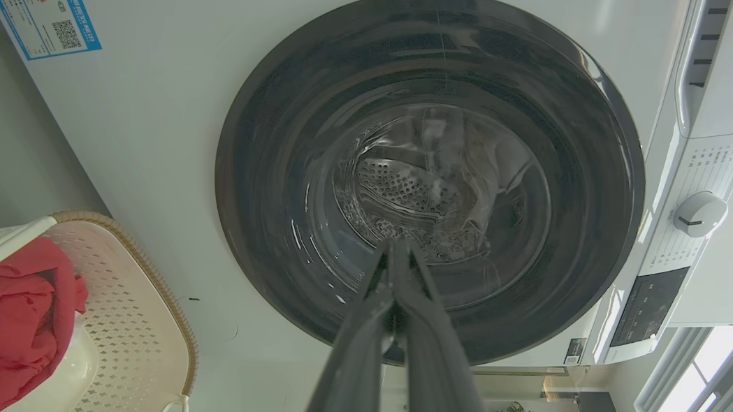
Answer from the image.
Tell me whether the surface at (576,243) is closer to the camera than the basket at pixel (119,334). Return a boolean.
true
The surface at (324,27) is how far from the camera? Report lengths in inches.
13.0 inches
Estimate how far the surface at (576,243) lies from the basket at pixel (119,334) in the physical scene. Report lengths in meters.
0.584 meters
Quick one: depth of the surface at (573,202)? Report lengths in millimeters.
347 millimeters
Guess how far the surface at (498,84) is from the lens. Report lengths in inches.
12.6 inches
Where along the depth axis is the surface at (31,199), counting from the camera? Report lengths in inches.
16.9 inches
